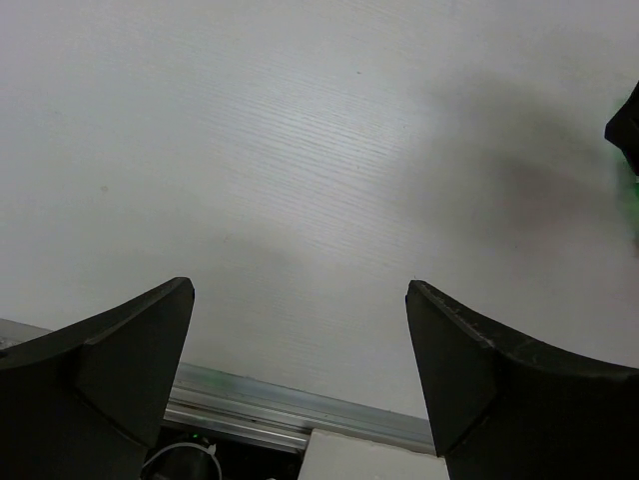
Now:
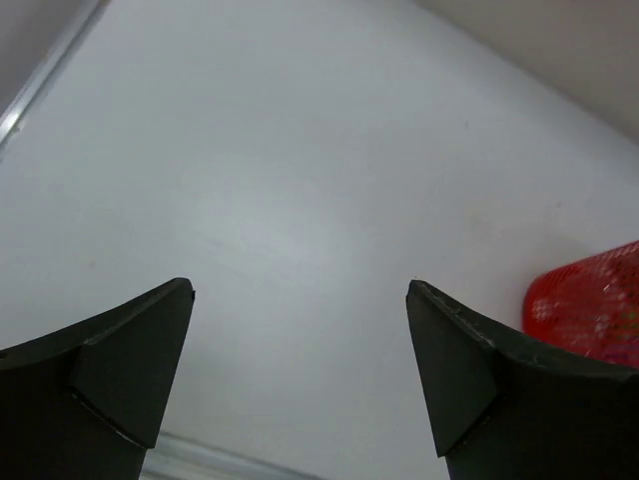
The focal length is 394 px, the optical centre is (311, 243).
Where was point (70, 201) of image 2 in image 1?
[61, 104]
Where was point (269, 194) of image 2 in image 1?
[313, 61]
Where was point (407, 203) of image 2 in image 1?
[516, 50]
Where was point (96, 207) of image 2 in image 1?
[93, 108]
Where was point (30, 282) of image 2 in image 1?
[39, 210]
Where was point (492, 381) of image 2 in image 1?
on the gripper
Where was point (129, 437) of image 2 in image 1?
on the gripper
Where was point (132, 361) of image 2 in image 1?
on the gripper
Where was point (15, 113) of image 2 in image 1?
out of view
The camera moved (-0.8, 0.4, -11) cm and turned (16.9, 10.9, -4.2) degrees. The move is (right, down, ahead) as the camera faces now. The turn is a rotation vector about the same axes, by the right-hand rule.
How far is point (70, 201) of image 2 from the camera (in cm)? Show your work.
In image 1: (61, 104)
Lens distortion: small
Corrected for the turn = (61, 104) rotated by (-16.9, -10.9, 4.2) degrees = (-28, 193)
Parallax in x = -28 - 70 = -98 px
Pixels from centre = -28 - 311 = -339 px
Depth = (focal length × move right - pixels from centre × move ahead) / parallax = (394 × (-0.8) - (-339) × (-11)) / (-98) = (-315.2 - 3729) / (-98) = -4044.2 / (-98) = 41.3 cm
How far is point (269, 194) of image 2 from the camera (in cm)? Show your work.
In image 1: (313, 61)
Lens distortion: small
Corrected for the turn = (313, 61) rotated by (-16.9, -10.9, 4.2) degrees = (248, 185)
Parallax in x = 248 - 269 = -21 px
Pixels from centre = 248 - 311 = -63 px
Depth = (focal length × move right - pixels from centre × move ahead) / parallax = (394 × (-0.8) - (-63) × (-11)) / (-21) = (-315.2 - 693) / (-21) = -1008.2 / (-21) = 48.0 cm
